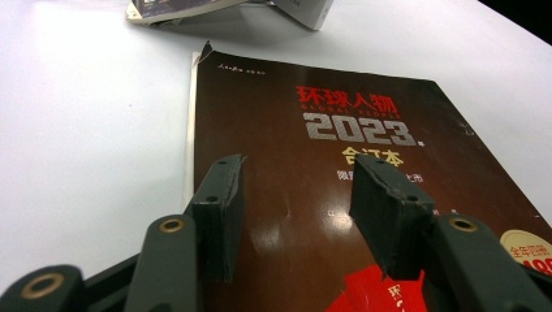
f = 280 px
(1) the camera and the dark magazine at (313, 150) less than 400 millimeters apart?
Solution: Yes
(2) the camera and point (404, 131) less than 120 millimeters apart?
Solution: No
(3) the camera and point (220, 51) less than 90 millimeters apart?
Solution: No
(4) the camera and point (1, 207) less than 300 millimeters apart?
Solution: Yes
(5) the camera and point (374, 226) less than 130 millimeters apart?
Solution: Yes
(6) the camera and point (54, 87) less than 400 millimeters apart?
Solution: Yes
